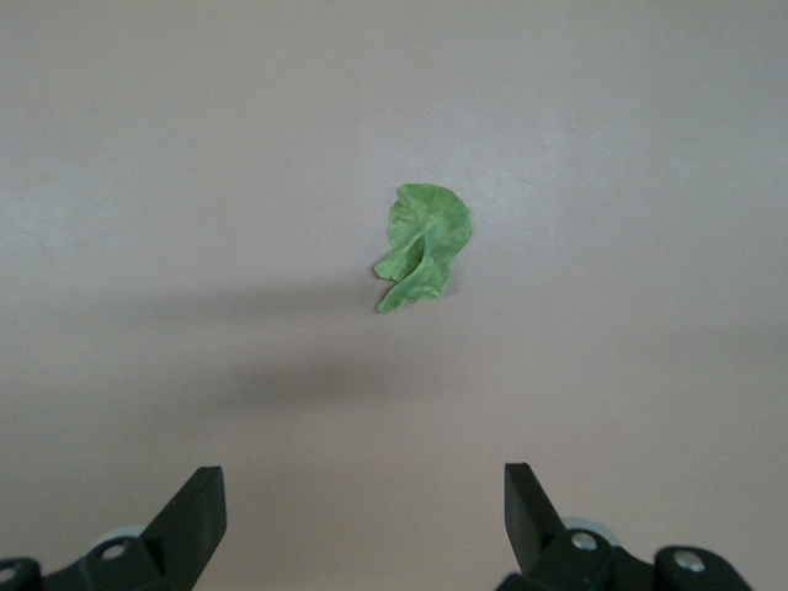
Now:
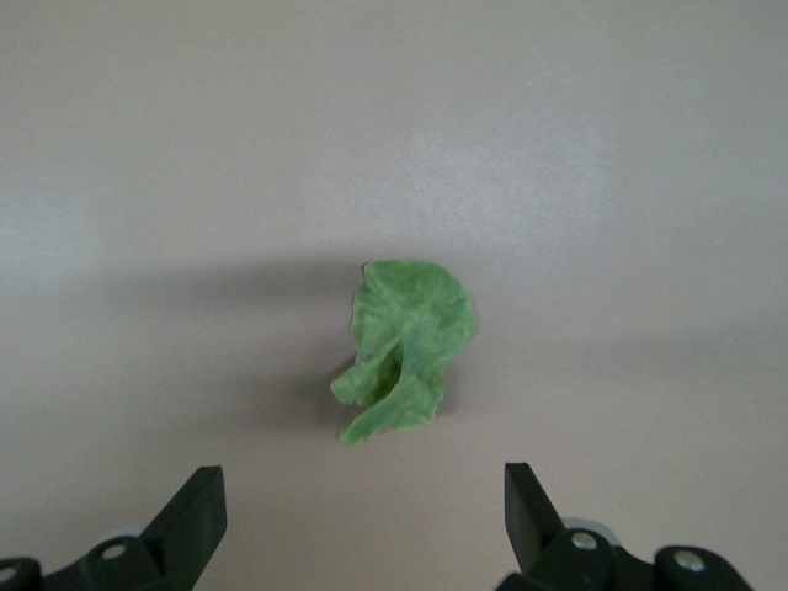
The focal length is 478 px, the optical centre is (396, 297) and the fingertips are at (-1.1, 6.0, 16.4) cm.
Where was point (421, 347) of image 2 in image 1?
[437, 240]
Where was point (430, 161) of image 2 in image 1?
[444, 117]
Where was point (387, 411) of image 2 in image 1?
[412, 284]
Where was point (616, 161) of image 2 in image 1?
[572, 120]
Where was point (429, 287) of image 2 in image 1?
[442, 201]
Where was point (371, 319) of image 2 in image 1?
[402, 224]
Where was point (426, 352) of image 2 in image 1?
[440, 245]
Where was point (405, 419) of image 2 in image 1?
[424, 292]
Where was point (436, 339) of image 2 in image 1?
[446, 236]
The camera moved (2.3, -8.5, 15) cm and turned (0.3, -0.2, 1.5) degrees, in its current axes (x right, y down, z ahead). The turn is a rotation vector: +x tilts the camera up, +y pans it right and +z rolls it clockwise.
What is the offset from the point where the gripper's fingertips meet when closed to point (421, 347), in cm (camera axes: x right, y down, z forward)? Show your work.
Same point in image 1: (437, 240)
Lens distortion: small
With the camera's turn undone = (437, 240) rotated by (-0.3, 0.2, -1.5) degrees = (437, 241)
Shift in y = 241 - 347 = -106 px
Pixels from centre = 241 - 297 = -56 px
Depth = (focal length · move down - pixels from centre · move ahead) / shift = (478 · (-8.5) - (-56) · 15) / (-106) = (-4063 - (-840)) / (-106) = -3223 / (-106) = 30.4 cm
Right of the camera = (x - centre x) · depth / focal length = (421 - 396) · 30.4 / 478 = 1.6 cm
Down from the camera = (y - centre y) · depth / focal length = (347 - 297) · 30.4 / 478 = 3.2 cm
From the fingertips = (right, down, depth) - fingertips = (1.6, 3.2, 30.4) - (-1.1, 6.0, 16.4) = (2.7, -2.8, 14.0) cm
Between the fingers? no
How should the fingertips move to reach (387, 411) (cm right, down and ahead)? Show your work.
Same point in image 1: (412, 284)
Lens distortion: small
With the camera's turn undone = (412, 284) rotated by (-0.3, 0.2, -1.5) degrees = (413, 286)
Shift in y = 286 - 411 = -125 px
Pixels from centre = 286 - 297 = -11 px
Depth = (focal length · move down - pixels from centre · move ahead) / shift = (478 · (-8.5) - (-11) · 15) / (-125) = (-4063 - (-165)) / (-125) = -3898 / (-125) = 31.2 cm
Right of the camera = (x - centre x) · depth / focal length = (387 - 396) · 31.2 / 478 = -0.6 cm
Down from the camera = (y - centre y) · depth / focal length = (411 - 297) · 31.2 / 478 = 7.4 cm
From the fingertips = (right, down, depth) - fingertips = (-0.6, 7.4, 31.2) - (-1.1, 6.0, 16.4) = (0.5, 1.4, 14.8) cm
Between the fingers? no
